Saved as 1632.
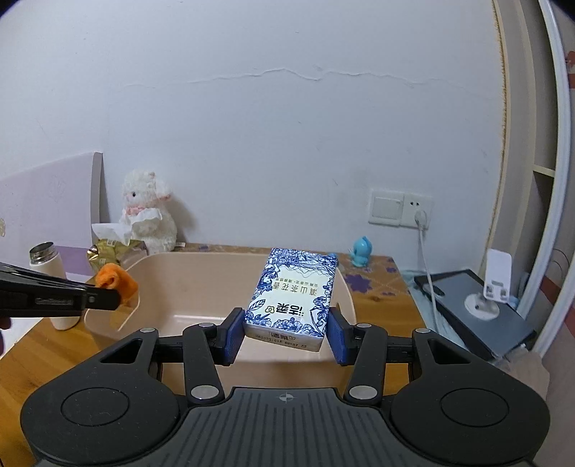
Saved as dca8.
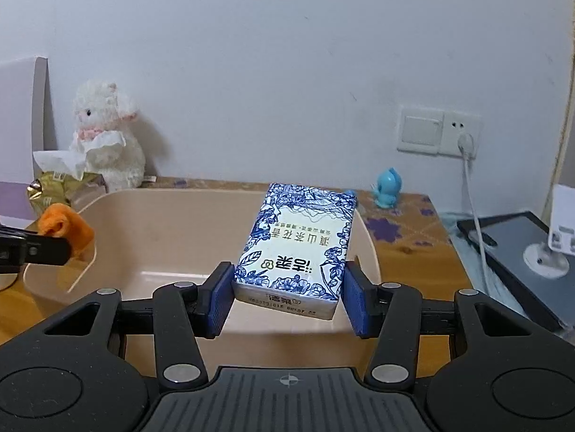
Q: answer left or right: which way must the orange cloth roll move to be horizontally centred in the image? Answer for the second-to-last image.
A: right
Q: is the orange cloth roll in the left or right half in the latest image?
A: left
